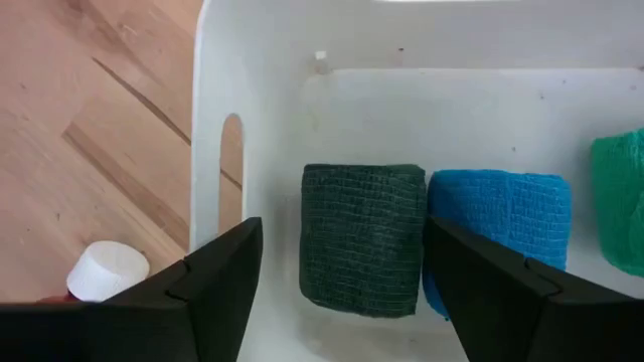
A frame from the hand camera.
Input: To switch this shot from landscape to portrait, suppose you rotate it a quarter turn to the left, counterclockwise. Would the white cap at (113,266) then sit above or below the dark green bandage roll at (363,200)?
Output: Below
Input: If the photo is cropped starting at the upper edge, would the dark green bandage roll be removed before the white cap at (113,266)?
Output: Yes
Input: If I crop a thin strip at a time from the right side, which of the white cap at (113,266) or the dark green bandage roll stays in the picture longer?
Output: The white cap
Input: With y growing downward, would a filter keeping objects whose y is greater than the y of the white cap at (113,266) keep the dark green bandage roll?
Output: No
